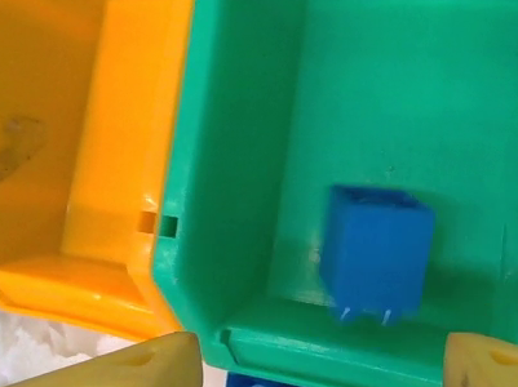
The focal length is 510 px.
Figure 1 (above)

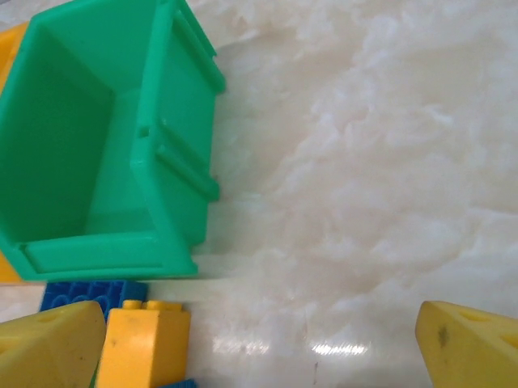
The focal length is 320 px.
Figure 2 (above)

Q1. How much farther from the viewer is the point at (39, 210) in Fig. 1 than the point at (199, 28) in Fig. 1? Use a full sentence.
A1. Compared with the point at (199, 28) in Fig. 1, the point at (39, 210) in Fig. 1 is farther from the lens by 3.9 in.

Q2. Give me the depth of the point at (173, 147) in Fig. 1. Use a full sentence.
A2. From the lens, the point at (173, 147) in Fig. 1 is about 6.7 in away.

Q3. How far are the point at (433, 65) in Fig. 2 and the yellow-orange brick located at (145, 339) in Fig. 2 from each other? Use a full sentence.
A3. The 3D distance between the point at (433, 65) in Fig. 2 and the yellow-orange brick located at (145, 339) in Fig. 2 comes to 9.0 in.

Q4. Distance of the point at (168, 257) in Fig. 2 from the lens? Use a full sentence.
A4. Measured from the camera, the point at (168, 257) in Fig. 2 is 6.4 in away.

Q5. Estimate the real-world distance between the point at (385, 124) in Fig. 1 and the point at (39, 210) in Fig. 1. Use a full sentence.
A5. Taking depth into account, the point at (385, 124) in Fig. 1 and the point at (39, 210) in Fig. 1 are 7.0 in apart.

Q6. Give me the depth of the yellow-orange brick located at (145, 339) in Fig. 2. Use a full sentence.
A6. Relative to the camera, the yellow-orange brick located at (145, 339) in Fig. 2 sits at a depth of 6.2 in.

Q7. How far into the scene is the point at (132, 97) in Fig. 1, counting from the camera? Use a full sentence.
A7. Relative to the camera, the point at (132, 97) in Fig. 1 sits at a depth of 10.8 in.

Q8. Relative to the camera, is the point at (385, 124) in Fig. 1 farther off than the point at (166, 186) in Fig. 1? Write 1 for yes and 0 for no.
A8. 1

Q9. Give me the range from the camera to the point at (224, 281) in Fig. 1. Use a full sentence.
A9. The range from the camera to the point at (224, 281) in Fig. 1 is 7.7 in.

